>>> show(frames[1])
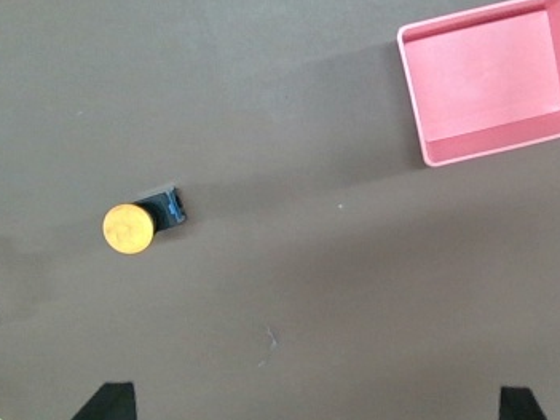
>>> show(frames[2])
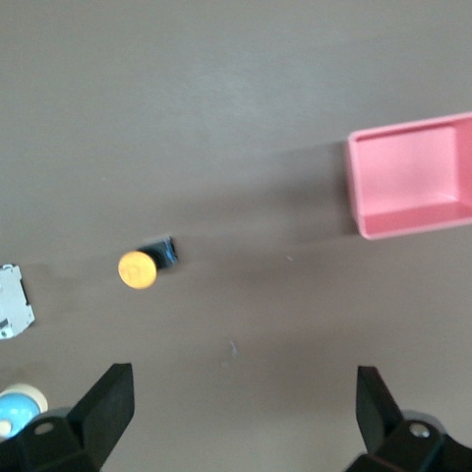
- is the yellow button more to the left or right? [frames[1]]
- Left
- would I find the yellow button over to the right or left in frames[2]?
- Left
